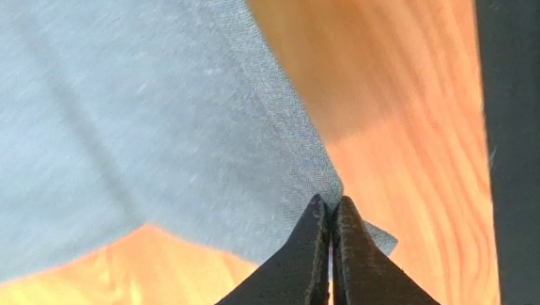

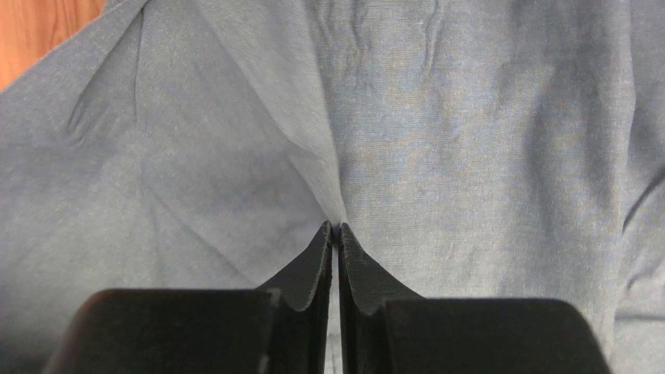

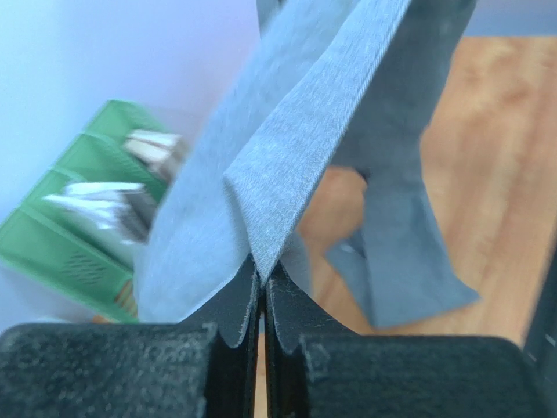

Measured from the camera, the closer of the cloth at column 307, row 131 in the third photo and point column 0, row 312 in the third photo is the cloth at column 307, row 131 in the third photo.
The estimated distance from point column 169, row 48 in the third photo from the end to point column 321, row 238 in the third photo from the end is 10.2 cm.
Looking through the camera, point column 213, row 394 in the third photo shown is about 3.9 cm away.
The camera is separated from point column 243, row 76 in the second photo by 17.4 cm.
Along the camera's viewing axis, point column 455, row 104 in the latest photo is 73.0 cm out.
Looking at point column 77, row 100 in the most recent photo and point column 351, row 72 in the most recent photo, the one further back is point column 77, row 100 in the most recent photo.
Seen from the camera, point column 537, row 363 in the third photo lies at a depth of 47.0 cm.
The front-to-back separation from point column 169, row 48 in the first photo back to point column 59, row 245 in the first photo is 6.8 cm.
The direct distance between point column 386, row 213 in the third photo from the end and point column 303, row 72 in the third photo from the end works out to 6.5 cm.
